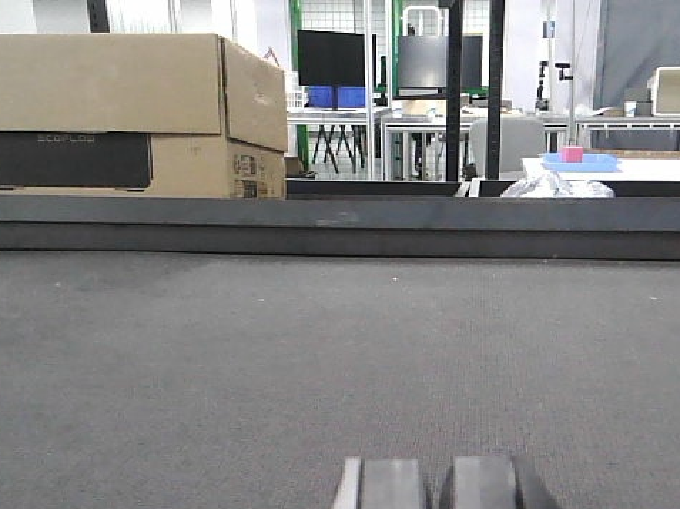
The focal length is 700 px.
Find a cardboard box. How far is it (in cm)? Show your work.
Position in the image: (147, 114)
Endpoints: (133, 34), (133, 191)
Span in pixels = 191 - 34 = 157 px
True span ~ 20.6 cm
Depth = focal length * true span / span in pixels = 700 * 20.6 / 157 = 91.8 cm
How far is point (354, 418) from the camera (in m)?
0.52
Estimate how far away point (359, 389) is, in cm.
56.4
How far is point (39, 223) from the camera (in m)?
1.00
